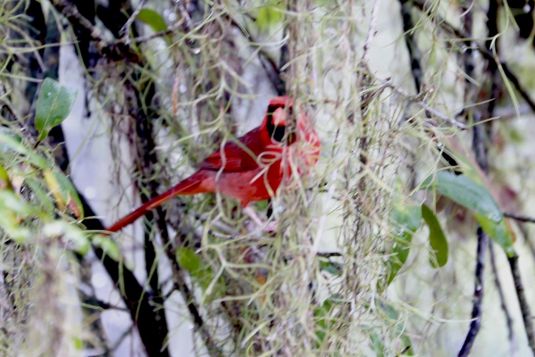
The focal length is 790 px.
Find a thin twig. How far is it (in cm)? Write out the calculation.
Pixel: (502, 298)
Edges: (488, 241), (514, 349)
Apparent size = √((514 − 488)² + (349 − 241)²) = 111 px
Real size ≈ 11.4 cm
Depth = focal length × real size / apparent size = 790 × 11.4 / 111 = 81.1 cm
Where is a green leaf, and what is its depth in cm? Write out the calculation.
Pixel: (403, 233)
Edges: (389, 283), (409, 204)
Apparent size = √((409 − 389)² + (283 − 204)²) = 81 px
Real size ≈ 6.4 cm
Depth = focal length × real size / apparent size = 790 × 6.4 / 81 = 62.4 cm
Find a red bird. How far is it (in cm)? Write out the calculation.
Pixel: (246, 163)
Edges: (110, 231), (313, 128)
Apparent size = √((313 − 110)² + (231 − 128)²) = 228 px
Real size ≈ 19.9 cm
Depth = focal length × real size / apparent size = 790 × 19.9 / 228 = 69.0 cm
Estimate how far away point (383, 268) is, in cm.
59.0
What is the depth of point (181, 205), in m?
0.792
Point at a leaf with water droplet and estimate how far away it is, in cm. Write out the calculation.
Pixel: (465, 193)
Edges: (428, 176), (502, 214)
Apparent size = √((502 − 428)² + (214 − 176)²) = 83 px
Real size ≈ 7.0 cm
Depth = focal length × real size / apparent size = 790 × 7.0 / 83 = 66.6 cm
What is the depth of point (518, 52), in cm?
84.3
